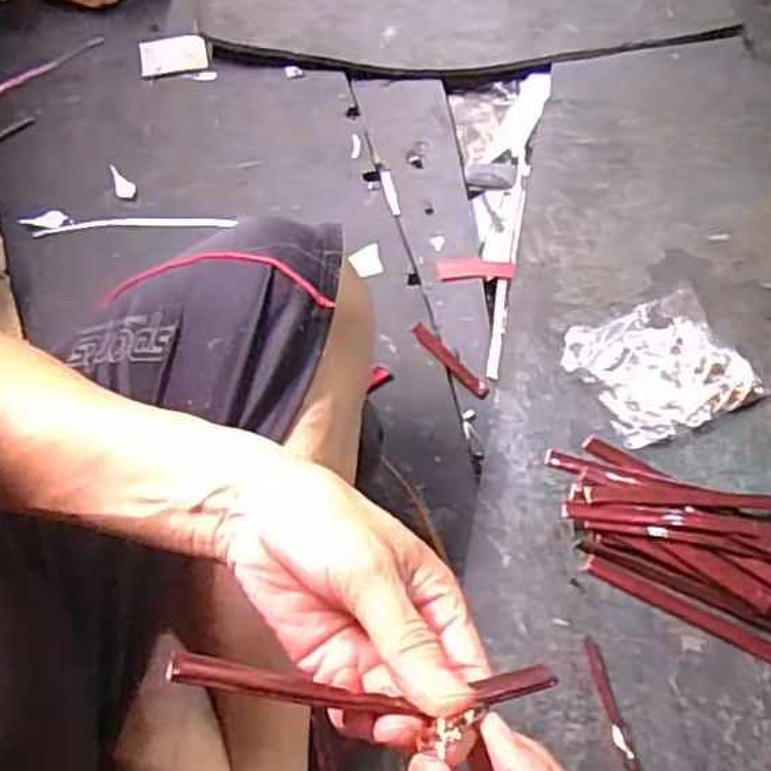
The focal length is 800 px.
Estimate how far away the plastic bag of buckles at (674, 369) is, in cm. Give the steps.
Endpoints: (611, 424), (749, 361)
Actual size ≈ 12.7 cm
Size in the image = √((749 − 611)² + (424 − 361)²) = 152 px
Distance from the camera = focal length × actual size ÷ size in the image = 800 × 12.7 ÷ 152 = 66.8 cm
